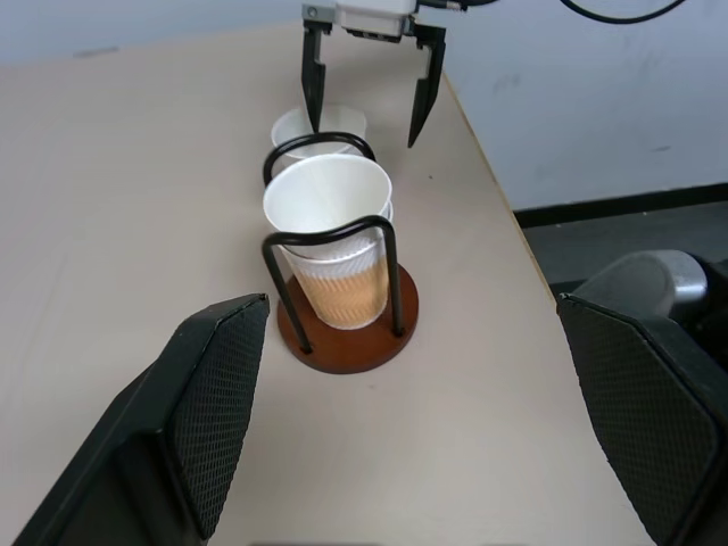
The point at (339, 312): less than 60 cm from camera? Return JSON.
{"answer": true}
Which one is closer up, the point at (504, 87) or the point at (684, 511)? Return JSON.
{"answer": "point at (684, 511)"}
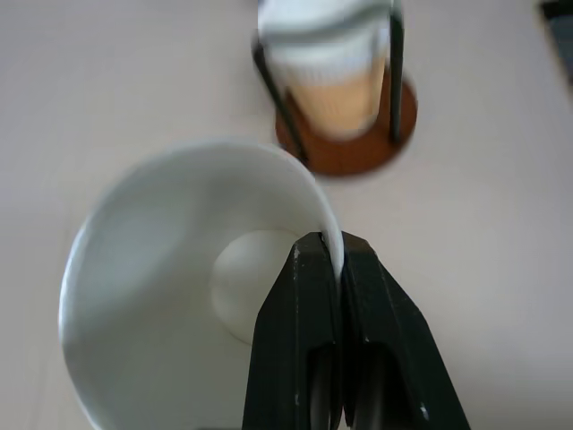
The point at (354, 51): less than 20 cm from camera? Return JSON.
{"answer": true}
Which one is closer up, the point at (90, 364) or the point at (227, 326)? Return JSON.
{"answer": "point at (90, 364)"}
